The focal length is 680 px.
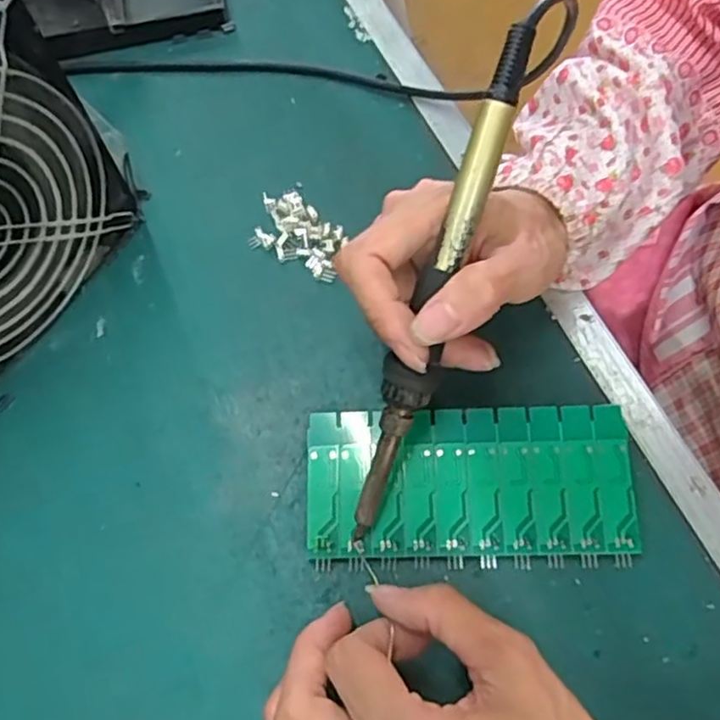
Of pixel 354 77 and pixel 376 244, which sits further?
pixel 354 77

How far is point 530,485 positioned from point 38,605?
215 mm

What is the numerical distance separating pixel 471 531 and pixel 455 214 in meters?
0.13

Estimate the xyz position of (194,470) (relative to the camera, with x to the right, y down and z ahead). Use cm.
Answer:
(-7.6, 5.1, 31.3)

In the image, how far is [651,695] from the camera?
0.26 m

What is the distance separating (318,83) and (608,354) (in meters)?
0.23

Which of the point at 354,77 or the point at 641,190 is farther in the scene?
the point at 354,77

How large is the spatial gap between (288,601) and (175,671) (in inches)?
2.05

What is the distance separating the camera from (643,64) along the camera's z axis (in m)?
0.33

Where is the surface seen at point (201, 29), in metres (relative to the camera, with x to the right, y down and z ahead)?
(-0.099, -0.207, 0.427)

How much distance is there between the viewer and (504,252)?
25.9 centimetres

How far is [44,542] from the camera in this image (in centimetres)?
30.1

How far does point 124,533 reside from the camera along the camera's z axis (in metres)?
0.30

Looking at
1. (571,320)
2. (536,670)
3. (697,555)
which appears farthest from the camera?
(571,320)

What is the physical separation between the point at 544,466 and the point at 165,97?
306mm

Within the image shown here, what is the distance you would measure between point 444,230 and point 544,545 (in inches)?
5.43

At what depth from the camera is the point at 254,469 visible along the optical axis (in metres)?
0.31

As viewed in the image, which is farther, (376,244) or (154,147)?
(154,147)

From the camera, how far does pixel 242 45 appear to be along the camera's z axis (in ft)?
1.38

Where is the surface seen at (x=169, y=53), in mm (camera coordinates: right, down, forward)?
(-119, -191, 426)

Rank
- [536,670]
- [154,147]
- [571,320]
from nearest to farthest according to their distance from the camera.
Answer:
1. [536,670]
2. [571,320]
3. [154,147]

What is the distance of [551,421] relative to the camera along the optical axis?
0.30m

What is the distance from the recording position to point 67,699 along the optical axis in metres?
0.28
